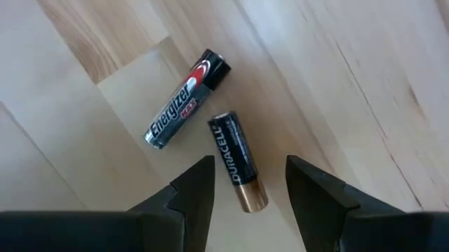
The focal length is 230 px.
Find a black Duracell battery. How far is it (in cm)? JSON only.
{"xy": [225, 125], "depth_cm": 10.1}
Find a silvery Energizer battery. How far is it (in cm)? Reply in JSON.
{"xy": [211, 68], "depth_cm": 9.4}
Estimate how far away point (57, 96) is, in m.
0.11
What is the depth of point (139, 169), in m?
0.12
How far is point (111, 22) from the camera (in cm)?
10.3
